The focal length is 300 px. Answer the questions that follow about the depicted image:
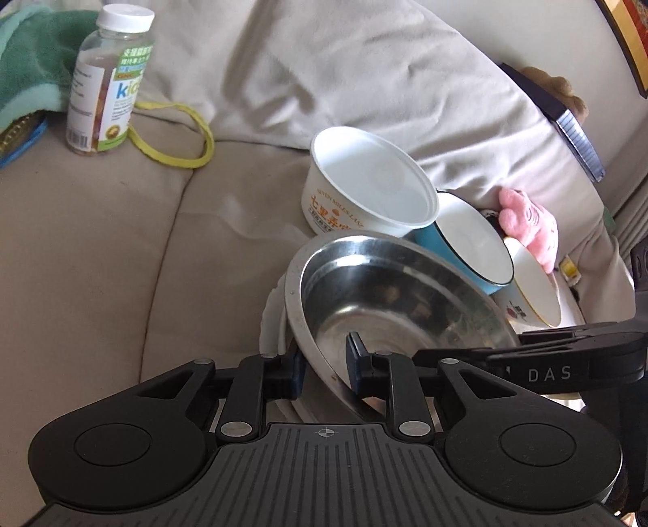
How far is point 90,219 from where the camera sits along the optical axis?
20.9 centimetres

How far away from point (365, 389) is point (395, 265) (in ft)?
0.37

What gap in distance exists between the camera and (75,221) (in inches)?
7.78

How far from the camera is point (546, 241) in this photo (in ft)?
1.81

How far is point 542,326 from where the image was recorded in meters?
0.32

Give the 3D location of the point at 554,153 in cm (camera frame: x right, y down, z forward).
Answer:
(53.2, -26.5, 51.1)

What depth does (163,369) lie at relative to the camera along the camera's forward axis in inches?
7.35

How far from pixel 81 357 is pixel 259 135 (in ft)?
1.17

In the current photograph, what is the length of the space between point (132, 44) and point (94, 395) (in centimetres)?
29.0

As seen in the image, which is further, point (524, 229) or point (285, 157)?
point (524, 229)

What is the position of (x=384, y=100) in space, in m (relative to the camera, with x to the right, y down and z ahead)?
(0.092, -0.257, 0.408)

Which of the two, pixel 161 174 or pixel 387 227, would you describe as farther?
pixel 161 174

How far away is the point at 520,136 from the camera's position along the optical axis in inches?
18.35

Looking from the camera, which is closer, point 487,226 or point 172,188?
point 172,188

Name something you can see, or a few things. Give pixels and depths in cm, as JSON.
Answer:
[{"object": "yellow-rimmed bowl", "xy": [535, 292], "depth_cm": 39.3}, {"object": "blue bowl", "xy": [466, 247], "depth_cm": 36.9}, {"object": "paper bowl", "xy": [365, 186], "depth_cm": 33.4}, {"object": "pink plush toy", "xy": [527, 219], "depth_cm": 53.7}]

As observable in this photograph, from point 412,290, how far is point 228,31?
0.40 metres

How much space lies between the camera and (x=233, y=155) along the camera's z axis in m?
0.35

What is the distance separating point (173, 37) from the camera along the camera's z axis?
28.5cm
